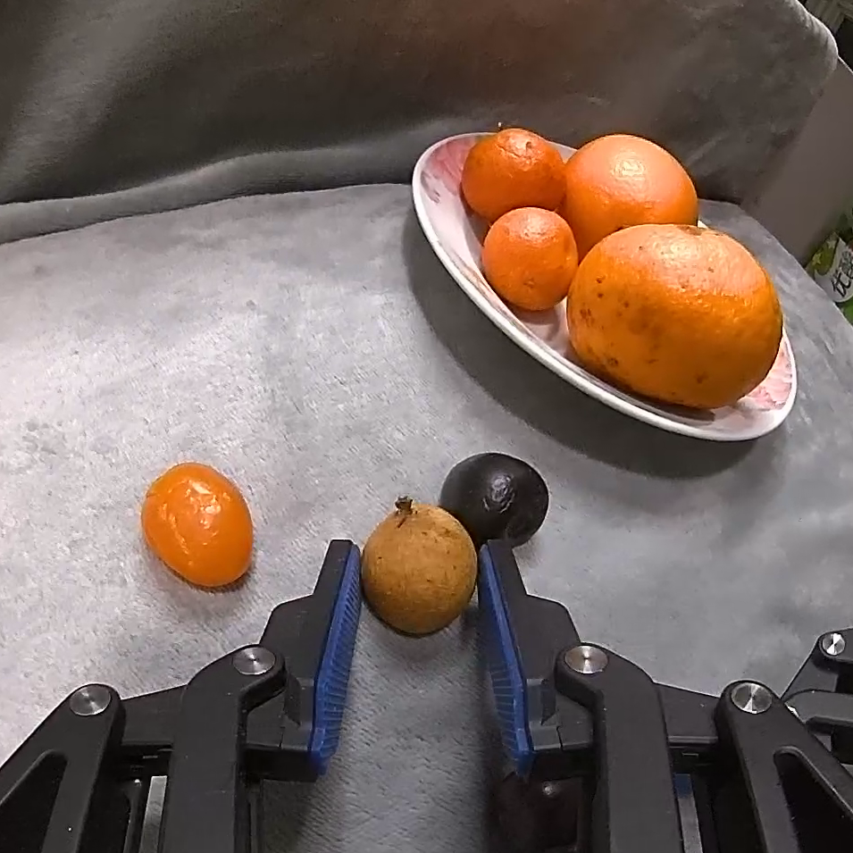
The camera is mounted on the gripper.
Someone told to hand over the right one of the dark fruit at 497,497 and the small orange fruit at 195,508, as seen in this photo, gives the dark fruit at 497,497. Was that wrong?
no
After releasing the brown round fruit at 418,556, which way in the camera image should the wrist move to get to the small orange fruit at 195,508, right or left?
left
